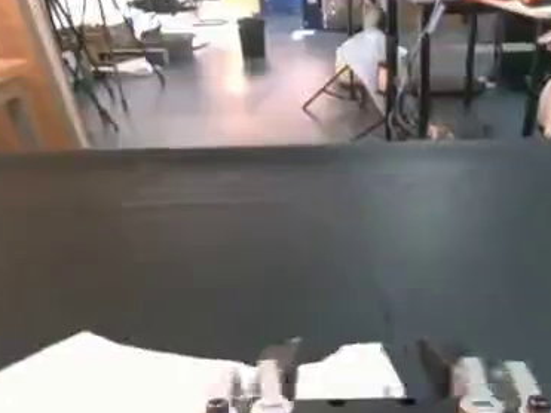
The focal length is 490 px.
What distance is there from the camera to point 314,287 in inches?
12.00

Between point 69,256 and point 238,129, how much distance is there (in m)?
2.974

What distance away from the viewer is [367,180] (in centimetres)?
43.3

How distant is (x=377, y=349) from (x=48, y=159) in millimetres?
458

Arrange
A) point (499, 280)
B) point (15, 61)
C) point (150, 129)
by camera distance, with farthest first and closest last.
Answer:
point (150, 129)
point (15, 61)
point (499, 280)

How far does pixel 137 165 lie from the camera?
0.523m

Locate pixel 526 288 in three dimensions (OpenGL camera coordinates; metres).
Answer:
(0.153, -0.050, -0.275)

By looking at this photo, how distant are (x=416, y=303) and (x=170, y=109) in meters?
3.734

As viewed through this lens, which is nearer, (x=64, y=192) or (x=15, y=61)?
(x=64, y=192)

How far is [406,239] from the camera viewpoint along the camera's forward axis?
0.339m

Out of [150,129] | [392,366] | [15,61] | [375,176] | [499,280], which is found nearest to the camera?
[392,366]

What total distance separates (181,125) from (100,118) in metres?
0.609

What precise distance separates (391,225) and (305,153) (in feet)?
0.564

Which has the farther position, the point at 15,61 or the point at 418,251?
the point at 15,61

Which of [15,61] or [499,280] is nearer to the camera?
[499,280]

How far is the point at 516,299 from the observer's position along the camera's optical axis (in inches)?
10.57

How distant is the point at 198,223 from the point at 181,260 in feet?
0.169

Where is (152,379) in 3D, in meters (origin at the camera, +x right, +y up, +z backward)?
(-0.062, -0.088, -0.252)

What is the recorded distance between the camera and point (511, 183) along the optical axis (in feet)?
1.310

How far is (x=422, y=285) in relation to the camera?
29.0 cm

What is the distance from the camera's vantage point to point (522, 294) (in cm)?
27.0

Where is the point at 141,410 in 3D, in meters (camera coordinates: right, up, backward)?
(-0.063, -0.097, -0.235)

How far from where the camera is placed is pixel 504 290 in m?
0.277
